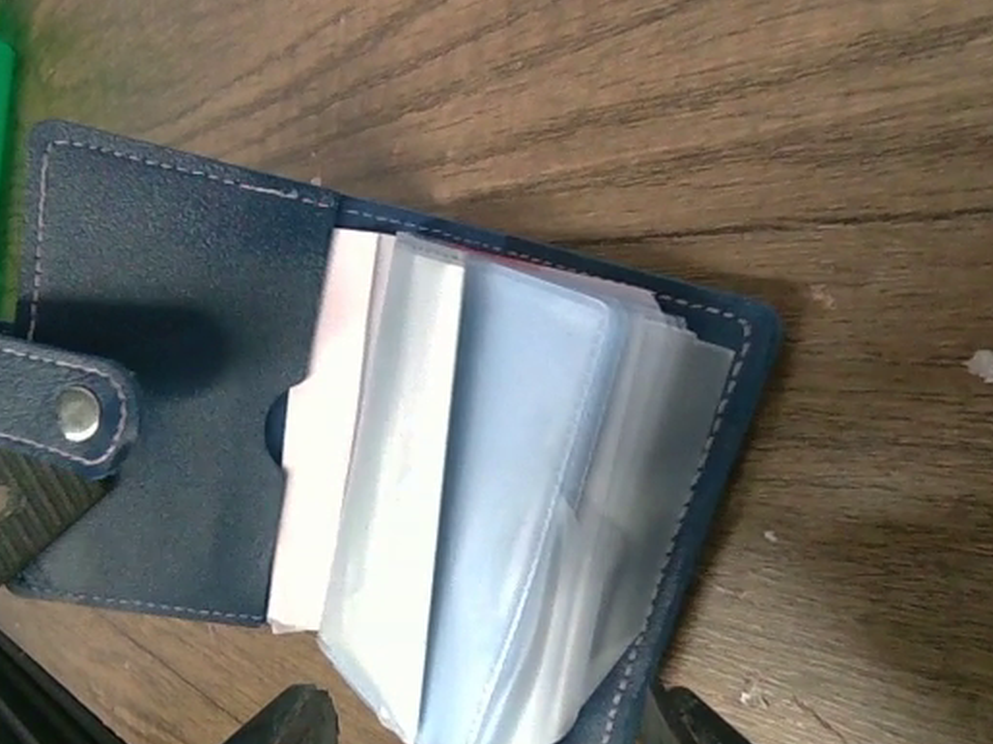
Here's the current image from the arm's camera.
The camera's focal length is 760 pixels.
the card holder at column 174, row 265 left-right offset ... Left 2.4 inches.
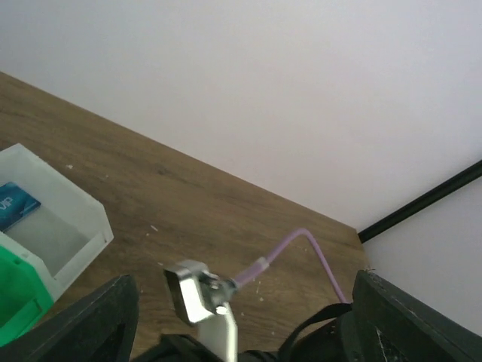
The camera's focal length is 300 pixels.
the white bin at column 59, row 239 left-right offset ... Left 10.8 inches.
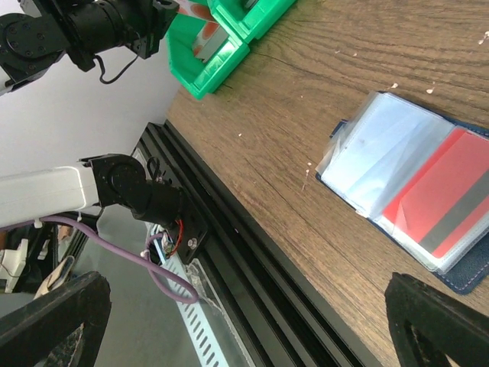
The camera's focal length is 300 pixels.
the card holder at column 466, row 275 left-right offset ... Right 5.7 inches.
